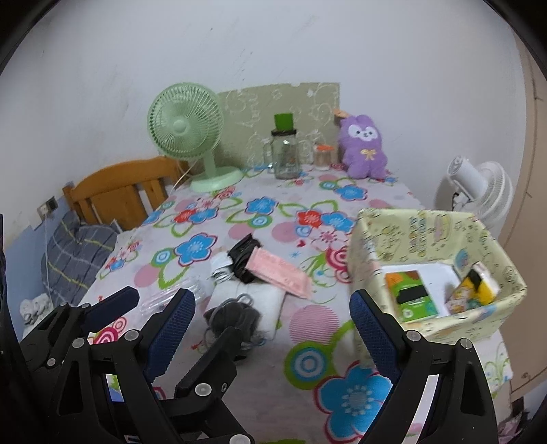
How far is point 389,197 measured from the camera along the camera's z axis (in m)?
0.452

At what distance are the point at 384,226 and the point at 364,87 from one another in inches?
22.13

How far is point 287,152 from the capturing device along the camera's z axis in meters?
0.541

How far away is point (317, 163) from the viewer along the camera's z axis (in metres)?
0.619

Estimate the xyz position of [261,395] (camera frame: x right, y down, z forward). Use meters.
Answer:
(-0.010, 0.161, 0.165)

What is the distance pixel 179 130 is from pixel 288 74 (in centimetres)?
38.0

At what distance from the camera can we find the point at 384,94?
50.4 cm

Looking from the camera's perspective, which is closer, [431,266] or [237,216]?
[431,266]

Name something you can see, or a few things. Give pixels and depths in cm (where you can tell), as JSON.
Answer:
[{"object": "pink cloth", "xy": [280, 273], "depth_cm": 25.5}, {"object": "white fan", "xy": [478, 184]}, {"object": "green packet", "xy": [413, 297], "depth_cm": 19.2}, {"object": "purple plush", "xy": [364, 147], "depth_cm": 51.6}, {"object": "white folded cloth", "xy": [263, 300], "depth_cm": 24.0}, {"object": "pale printed box", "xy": [427, 232], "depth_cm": 22.3}]

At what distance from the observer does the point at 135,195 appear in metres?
0.803

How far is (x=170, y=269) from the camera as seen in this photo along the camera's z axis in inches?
13.11

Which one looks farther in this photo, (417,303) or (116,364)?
(417,303)

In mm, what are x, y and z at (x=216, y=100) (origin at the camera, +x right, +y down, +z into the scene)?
(-133, -323, 424)

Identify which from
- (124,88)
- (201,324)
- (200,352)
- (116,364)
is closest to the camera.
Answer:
(116,364)

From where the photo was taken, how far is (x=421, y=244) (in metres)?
0.233

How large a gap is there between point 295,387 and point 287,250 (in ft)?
0.701

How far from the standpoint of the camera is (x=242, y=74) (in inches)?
20.78

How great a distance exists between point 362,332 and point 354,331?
0.140m
